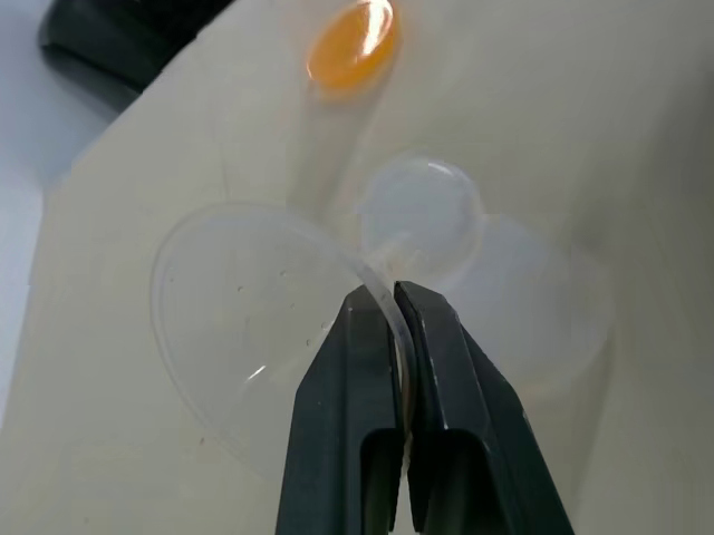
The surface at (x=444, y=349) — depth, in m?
0.069 m
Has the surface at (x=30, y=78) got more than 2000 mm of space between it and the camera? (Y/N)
N
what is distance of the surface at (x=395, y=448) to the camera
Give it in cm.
6.1 cm
